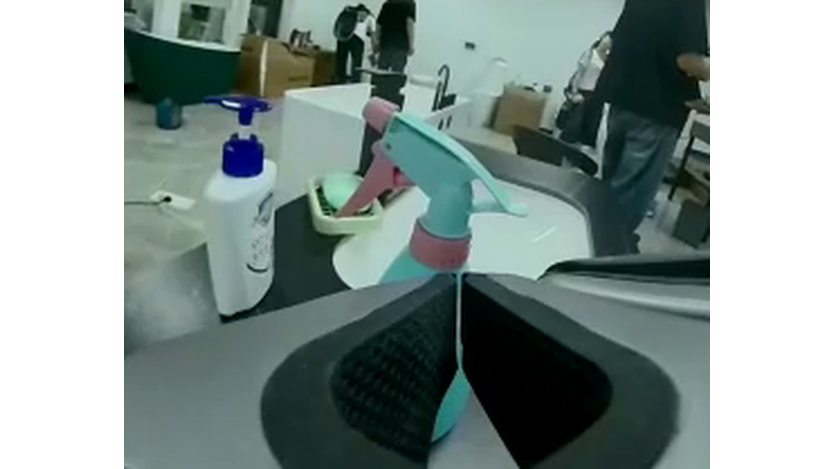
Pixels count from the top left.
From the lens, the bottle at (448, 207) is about 0.16 metres away.
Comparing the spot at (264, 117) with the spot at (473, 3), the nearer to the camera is the spot at (264, 117).
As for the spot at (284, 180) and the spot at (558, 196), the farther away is the spot at (284, 180).
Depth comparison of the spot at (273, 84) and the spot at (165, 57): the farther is the spot at (273, 84).
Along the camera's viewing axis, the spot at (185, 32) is 2.88 metres out.
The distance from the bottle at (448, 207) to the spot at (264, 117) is 3.18 metres.
